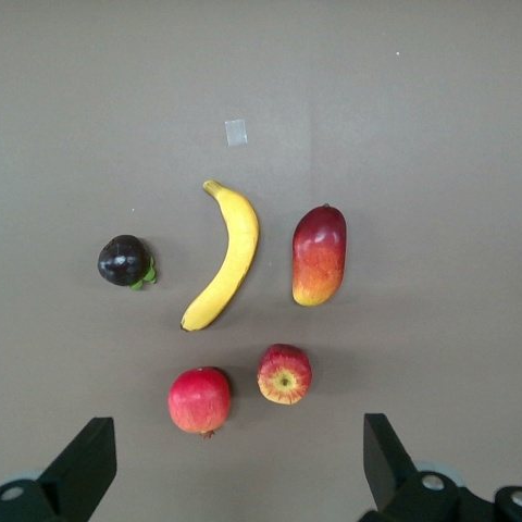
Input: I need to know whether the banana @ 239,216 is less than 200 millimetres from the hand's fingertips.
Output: no
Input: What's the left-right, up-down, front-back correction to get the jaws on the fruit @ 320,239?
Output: right by 68 millimetres; up by 64 millimetres; forward by 321 millimetres
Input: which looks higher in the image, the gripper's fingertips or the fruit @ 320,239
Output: the fruit @ 320,239
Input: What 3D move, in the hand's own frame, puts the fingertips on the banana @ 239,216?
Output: left by 25 millimetres; up by 90 millimetres; forward by 352 millimetres
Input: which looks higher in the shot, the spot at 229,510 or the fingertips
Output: the fingertips
